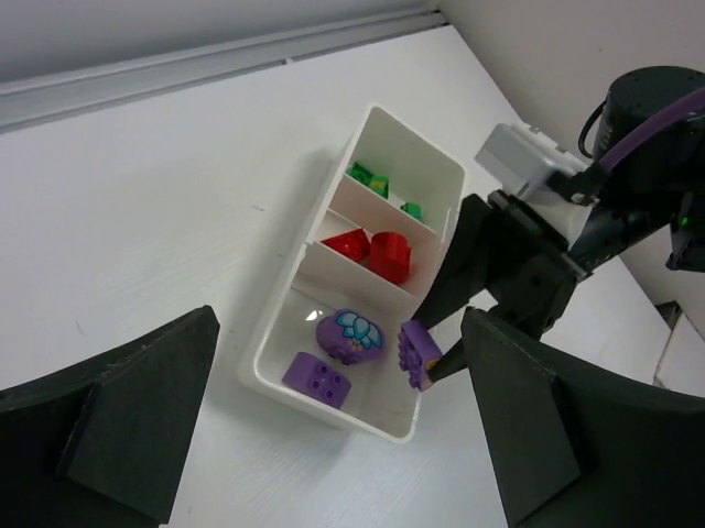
With respect to the gripper, is the red lego at (390, 252) located on the left or on the right?
[1] left
[2] right
2
What is the distance that the fingertips are from the green lego at (410, 208)?
[1] 8.0 cm
[2] 17.4 cm
[3] 81.8 cm
[4] 37.8 cm
4
how much distance between gripper fingers and the small purple plastic lego brick at (310, 376)
[1] 25.6 cm
[2] 17.2 cm
1
